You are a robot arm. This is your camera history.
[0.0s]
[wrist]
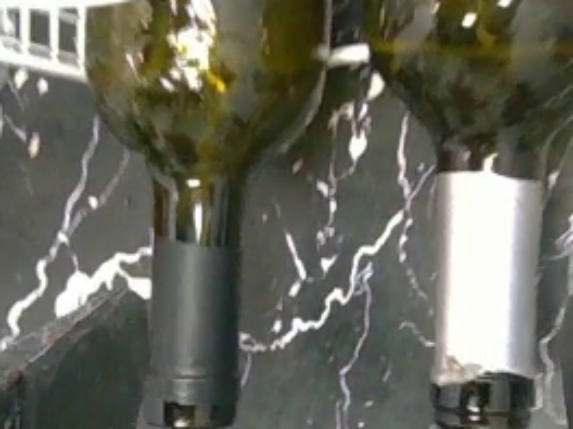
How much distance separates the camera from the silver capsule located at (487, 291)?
24.7cm
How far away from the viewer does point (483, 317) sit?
24.6cm
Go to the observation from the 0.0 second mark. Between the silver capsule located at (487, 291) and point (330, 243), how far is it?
9.1cm
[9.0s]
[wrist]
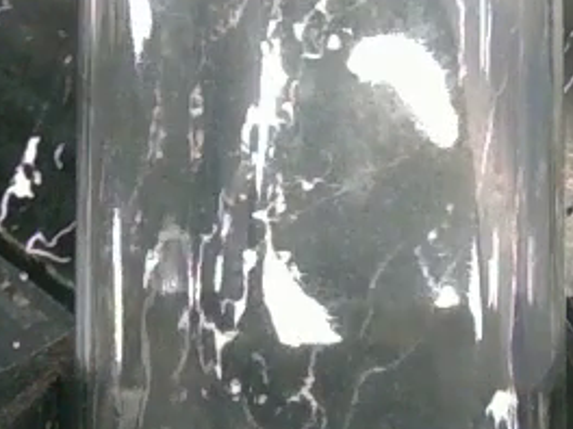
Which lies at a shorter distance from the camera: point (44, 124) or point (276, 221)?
Point (276, 221)
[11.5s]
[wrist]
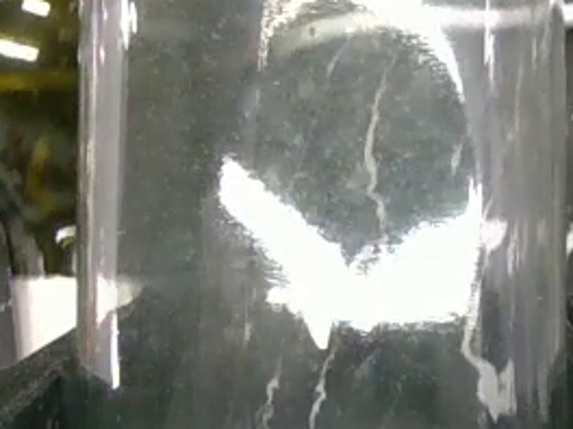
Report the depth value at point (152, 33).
11.4cm
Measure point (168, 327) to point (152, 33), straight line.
3.5cm
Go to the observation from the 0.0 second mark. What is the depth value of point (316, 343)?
33.0cm
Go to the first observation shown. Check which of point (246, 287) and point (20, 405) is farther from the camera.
Point (246, 287)
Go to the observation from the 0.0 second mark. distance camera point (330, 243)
32.9cm
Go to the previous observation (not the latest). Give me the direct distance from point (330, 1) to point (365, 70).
0.8cm
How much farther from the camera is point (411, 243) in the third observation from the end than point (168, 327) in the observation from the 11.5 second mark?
20.4cm
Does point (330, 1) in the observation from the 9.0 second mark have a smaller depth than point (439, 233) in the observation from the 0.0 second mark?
Yes
